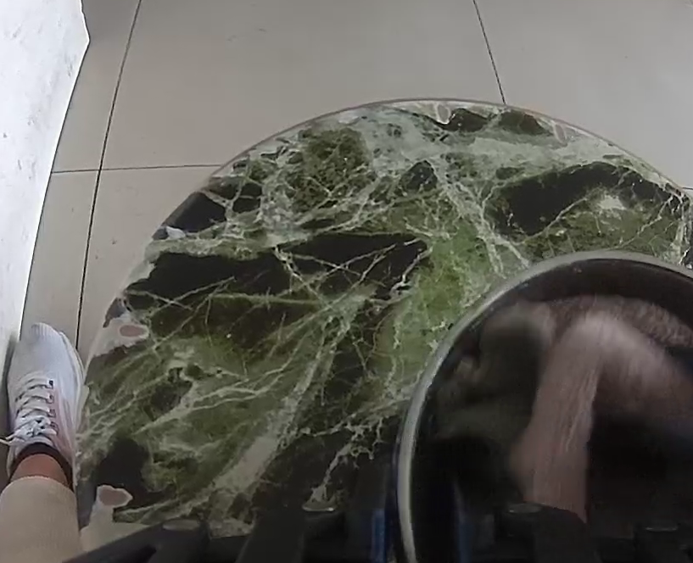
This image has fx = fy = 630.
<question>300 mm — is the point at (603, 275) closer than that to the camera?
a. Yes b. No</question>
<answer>a</answer>
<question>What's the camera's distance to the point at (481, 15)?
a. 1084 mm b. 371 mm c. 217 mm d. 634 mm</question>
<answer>a</answer>
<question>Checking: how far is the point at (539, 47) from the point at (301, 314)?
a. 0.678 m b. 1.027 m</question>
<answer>b</answer>
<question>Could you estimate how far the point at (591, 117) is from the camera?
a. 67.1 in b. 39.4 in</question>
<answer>b</answer>
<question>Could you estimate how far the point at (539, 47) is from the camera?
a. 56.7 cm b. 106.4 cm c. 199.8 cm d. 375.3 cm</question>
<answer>b</answer>
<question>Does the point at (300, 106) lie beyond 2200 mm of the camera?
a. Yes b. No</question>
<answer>b</answer>
